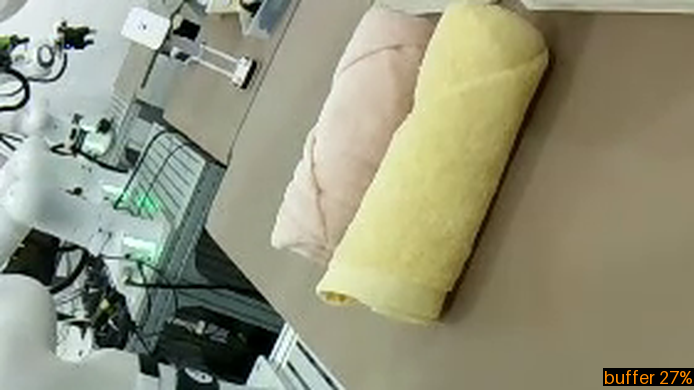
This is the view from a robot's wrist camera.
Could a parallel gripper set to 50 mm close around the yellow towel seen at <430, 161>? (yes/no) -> no
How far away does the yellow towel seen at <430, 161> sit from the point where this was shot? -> Roughly 557 mm from the viewpoint.
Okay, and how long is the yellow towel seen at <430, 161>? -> 212 mm or so.
